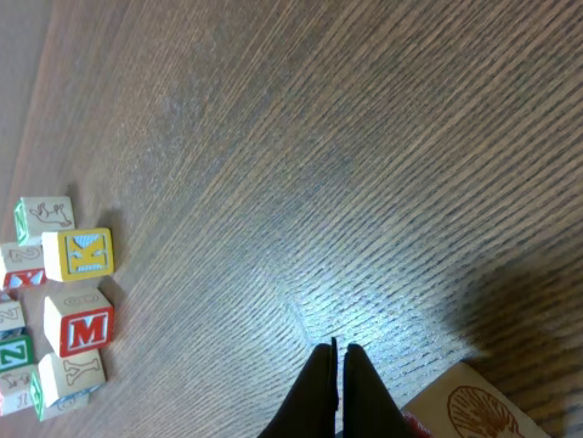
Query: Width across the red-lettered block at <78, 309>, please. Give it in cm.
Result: 4.3cm
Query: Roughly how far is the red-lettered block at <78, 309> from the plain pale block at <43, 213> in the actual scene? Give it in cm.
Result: 8.8cm
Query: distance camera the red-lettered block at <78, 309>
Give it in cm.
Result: 24.0cm
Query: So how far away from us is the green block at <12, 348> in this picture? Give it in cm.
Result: 38.6cm
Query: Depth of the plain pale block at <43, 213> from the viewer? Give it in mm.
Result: 279mm
